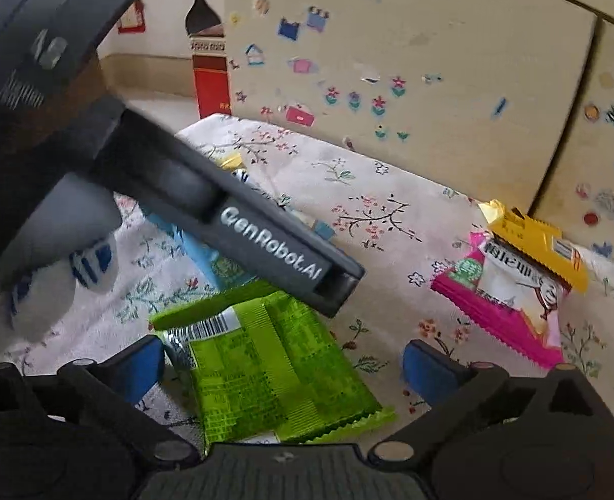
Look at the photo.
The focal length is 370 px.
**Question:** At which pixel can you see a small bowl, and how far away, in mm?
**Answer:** small bowl not found

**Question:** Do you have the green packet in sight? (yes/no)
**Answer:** yes

